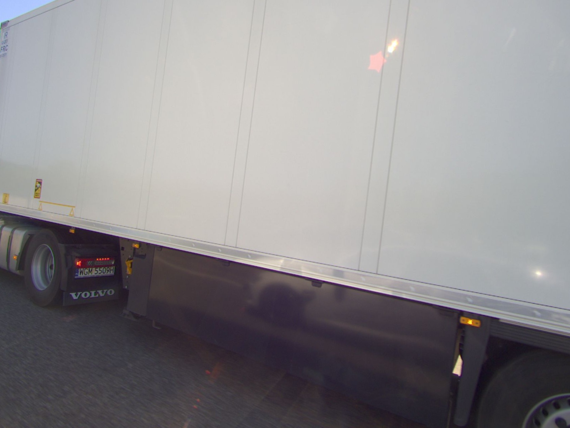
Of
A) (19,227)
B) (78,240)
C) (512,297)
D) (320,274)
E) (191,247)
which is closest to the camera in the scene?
(512,297)

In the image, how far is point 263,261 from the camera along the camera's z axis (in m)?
2.73

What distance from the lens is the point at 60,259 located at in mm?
4562

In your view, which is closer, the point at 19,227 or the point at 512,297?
the point at 512,297

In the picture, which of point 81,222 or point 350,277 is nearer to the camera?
point 350,277

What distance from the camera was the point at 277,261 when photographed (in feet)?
8.69

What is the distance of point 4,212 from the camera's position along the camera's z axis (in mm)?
5384

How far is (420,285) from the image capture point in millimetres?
2132

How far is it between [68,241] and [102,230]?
42.4 inches

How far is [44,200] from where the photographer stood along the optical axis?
181 inches

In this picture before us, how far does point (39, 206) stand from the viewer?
470 centimetres

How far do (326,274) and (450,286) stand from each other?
0.77 m

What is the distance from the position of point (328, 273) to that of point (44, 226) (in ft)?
17.3

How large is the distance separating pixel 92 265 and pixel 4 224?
100 inches

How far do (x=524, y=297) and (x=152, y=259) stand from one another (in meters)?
3.70

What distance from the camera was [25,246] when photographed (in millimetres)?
4972

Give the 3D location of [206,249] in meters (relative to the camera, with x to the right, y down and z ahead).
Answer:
(-0.68, 0.30, 3.06)

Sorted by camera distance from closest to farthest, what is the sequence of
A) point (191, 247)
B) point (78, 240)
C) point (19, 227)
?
1. point (191, 247)
2. point (78, 240)
3. point (19, 227)

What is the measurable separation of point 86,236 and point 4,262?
1.14 metres

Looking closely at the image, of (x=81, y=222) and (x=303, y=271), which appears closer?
(x=303, y=271)

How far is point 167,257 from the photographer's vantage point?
4438mm

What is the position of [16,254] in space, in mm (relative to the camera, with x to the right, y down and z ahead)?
(-3897, 567, 5133)

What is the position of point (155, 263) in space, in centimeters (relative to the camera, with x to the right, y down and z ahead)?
(-151, 55, 410)
